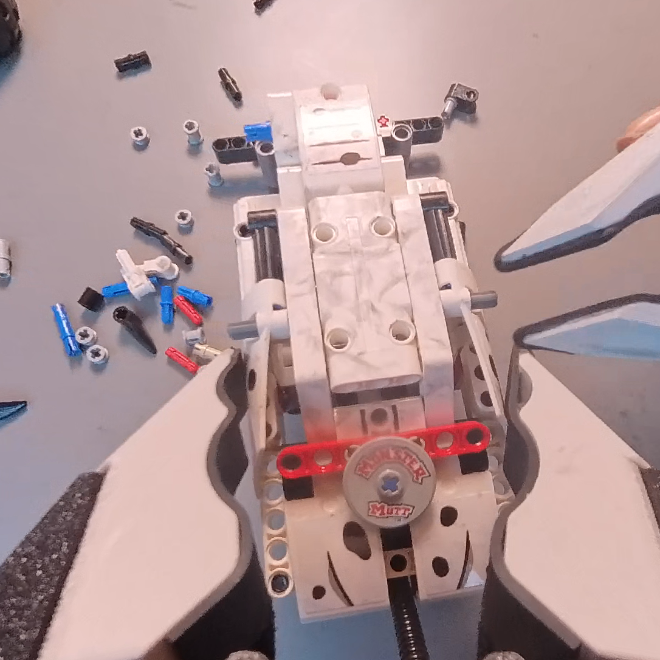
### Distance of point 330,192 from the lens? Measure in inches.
6.1 inches, roughly.

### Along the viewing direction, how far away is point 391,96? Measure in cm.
I'd estimate 26.1 centimeters.

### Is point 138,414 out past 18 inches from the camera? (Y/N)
N

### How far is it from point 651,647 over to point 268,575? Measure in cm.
It's about 9.1 centimeters.

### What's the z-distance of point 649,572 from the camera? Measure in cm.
Roughly 6.2 centimeters.

